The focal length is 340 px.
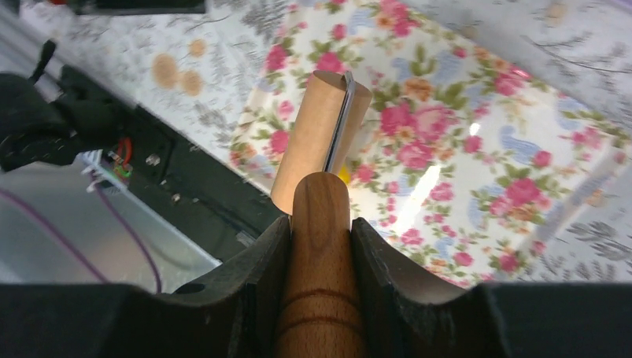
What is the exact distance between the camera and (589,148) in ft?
0.835

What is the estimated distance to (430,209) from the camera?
31.2 cm

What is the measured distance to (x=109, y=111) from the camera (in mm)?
419

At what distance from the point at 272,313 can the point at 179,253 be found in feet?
1.300

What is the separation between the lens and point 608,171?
245mm

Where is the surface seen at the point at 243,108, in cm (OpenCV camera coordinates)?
(-7.8, -7.7, 37.1)

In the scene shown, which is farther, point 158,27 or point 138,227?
point 138,227

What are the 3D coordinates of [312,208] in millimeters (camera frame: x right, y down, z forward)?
(-1, 12, 139)

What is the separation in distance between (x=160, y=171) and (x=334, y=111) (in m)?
0.310

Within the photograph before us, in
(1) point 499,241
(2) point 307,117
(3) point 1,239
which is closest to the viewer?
(2) point 307,117

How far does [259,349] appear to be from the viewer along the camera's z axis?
8.6cm

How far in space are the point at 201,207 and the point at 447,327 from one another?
40.9 cm

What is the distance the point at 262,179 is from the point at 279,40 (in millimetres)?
143

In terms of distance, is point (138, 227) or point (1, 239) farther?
point (1, 239)

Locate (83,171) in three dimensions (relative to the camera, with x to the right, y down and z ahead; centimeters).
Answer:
(-33.6, -1.1, 49.6)

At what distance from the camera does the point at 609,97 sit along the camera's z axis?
0.806 feet

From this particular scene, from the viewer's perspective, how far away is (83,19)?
0.434m

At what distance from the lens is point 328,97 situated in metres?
0.199

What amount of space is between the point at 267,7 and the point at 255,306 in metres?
0.323

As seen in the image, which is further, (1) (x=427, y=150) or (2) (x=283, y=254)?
(1) (x=427, y=150)

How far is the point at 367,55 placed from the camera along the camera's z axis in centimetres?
30.4

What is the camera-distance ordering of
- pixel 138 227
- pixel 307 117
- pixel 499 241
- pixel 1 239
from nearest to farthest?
1. pixel 307 117
2. pixel 499 241
3. pixel 138 227
4. pixel 1 239

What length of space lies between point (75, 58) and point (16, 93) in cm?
15.1
